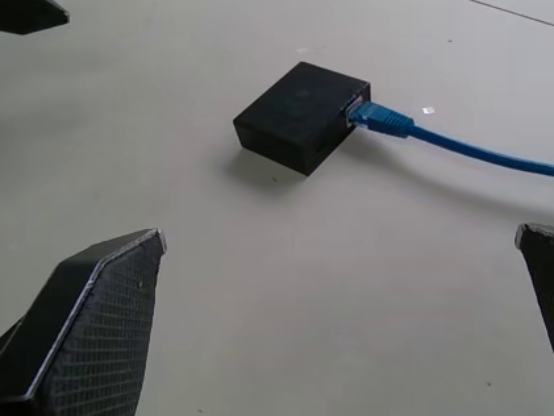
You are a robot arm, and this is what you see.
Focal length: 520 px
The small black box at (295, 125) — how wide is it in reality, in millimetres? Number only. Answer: 58
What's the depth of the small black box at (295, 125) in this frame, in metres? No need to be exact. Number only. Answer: 0.25
